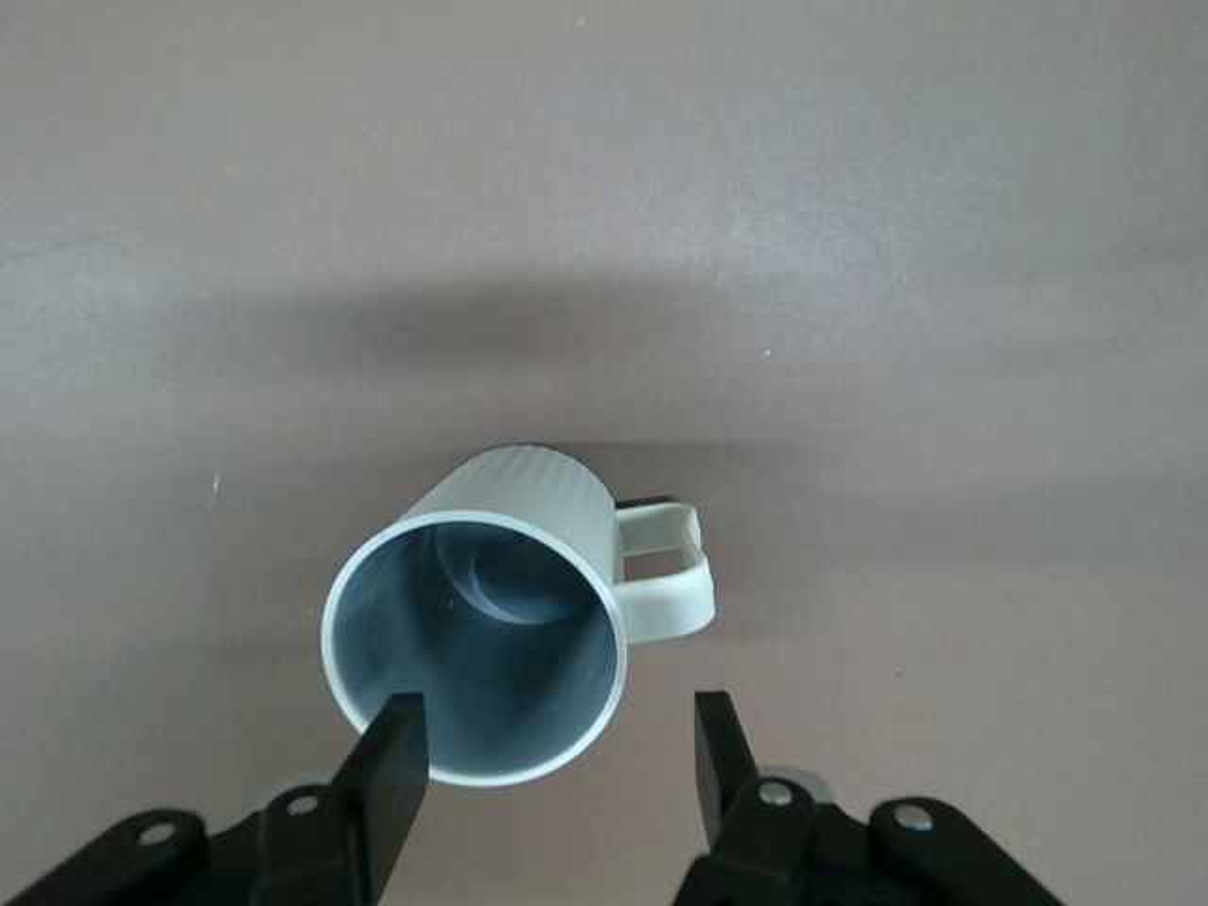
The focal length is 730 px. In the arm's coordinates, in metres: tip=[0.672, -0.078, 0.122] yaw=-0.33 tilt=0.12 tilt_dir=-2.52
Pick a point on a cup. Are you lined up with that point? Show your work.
Cup: pixel (493, 604)
Going straight down, the gripper lands at: (600, 538)
Error right in the image: about -0.042 m
Error up in the image: about -0.026 m
Image right, in the arm's axes = (cos(yaw), sin(yaw)) = (cos(-0.33), sin(-0.33)) = (0.946, -0.324)
Image up, in the arm's axes = (-sin(yaw), cos(yaw)) = (0.324, 0.946)
Move = error right * image right + error up * image up = -0.042 * (0.946, -0.324) + (-0.026) * (0.324, 0.946) = (-0.048, -0.011) m
Goal = tip + move = (0.672, -0.078) + (-0.048, -0.011) = (0.624, -0.089) m
Length of the move = sqrt((-0.048)^2 + (-0.011)^2) = 0.049 m
Lined up (within 0.02 m)? 0.049 >= 0.02, so no
